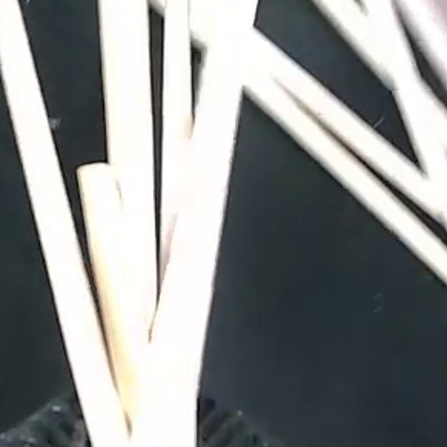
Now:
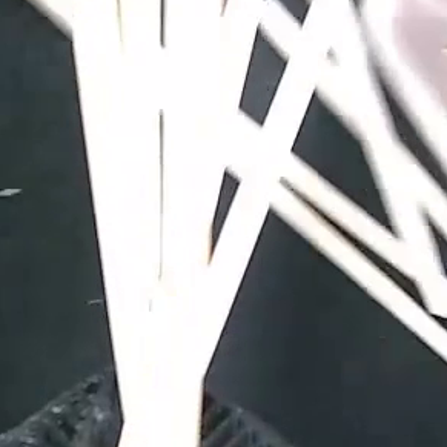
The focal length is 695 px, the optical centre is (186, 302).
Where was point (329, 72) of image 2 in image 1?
[359, 21]
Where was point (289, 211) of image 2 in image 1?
[321, 151]
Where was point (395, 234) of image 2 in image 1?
[423, 174]
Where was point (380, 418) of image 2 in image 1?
[407, 353]
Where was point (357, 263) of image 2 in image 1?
[384, 203]
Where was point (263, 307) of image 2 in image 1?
[296, 243]
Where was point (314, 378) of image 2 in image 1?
[344, 313]
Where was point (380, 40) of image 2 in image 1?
out of view
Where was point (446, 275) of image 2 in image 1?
out of view
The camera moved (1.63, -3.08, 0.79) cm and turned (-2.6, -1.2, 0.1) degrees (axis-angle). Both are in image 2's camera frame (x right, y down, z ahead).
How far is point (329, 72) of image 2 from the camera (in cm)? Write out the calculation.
Match in image 1: (359, 21)
Lens distortion: small
With the camera's turn undone = (359, 21) rotated by (2.6, 1.2, -0.1) degrees = (378, -18)
Disparity in y = -18 − 72 = -90 px
Pixels from centre = -18 − 302 = -320 px
Depth = (focal length × move down − pixels from centre × move ahead) ÷ disparity = (695 × (-3.08) − (-320) × 0.79) ÷ (-90) = (-2140.6 − (-252.8)) ÷ (-90) = -1887.8 ÷ (-90) = 21.0 cm
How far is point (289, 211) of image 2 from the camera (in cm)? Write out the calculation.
Match in image 1: (321, 151)
Lens distortion: small
With the camera's turn undone = (321, 151) rotated by (2.6, 1.2, -0.1) degrees = (337, 117)
Disparity in y = 117 − 211 = -94 px
Pixels from centre = 117 − 302 = -185 px
Depth = (focal length × move down − pixels from centre × move ahead) ÷ disparity = (695 × (-3.08) − (-185) × 0.79) ÷ (-94) = (-2140.6 − (-146.15)) ÷ (-94) = -1994.45 ÷ (-94) = 21.2 cm
